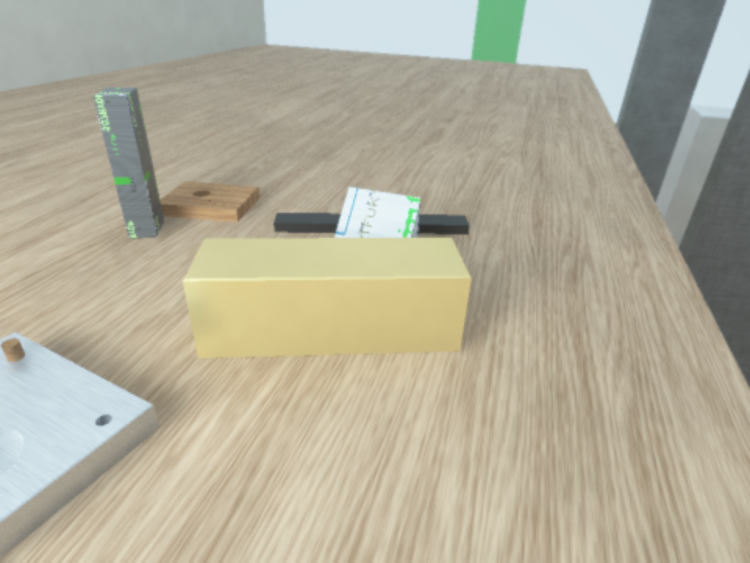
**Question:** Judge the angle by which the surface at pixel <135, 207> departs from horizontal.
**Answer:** 90°

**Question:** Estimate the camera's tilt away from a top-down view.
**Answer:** 59°

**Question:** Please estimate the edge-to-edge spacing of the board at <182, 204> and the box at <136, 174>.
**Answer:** 10 mm

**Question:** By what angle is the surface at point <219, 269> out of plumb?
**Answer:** 90°

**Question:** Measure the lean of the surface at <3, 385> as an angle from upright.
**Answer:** 89°

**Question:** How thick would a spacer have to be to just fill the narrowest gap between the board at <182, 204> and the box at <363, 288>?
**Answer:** 120 mm

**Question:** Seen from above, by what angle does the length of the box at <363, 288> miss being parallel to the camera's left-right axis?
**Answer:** 4°

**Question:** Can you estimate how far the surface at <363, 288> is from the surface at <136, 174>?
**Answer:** 197 mm

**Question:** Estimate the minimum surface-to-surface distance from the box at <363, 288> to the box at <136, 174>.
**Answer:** 110 mm

